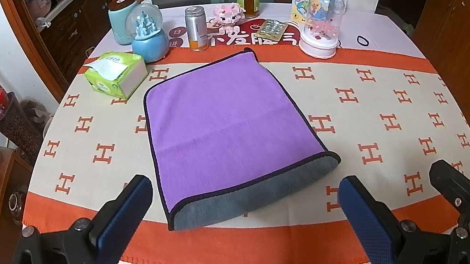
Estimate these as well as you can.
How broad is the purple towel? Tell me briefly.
Roughly 293 mm.

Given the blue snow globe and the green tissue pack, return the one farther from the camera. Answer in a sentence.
That's the blue snow globe.

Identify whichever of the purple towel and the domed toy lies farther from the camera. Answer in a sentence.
The domed toy sits farther back.

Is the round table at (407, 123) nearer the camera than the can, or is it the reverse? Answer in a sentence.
The round table is the nearer one.

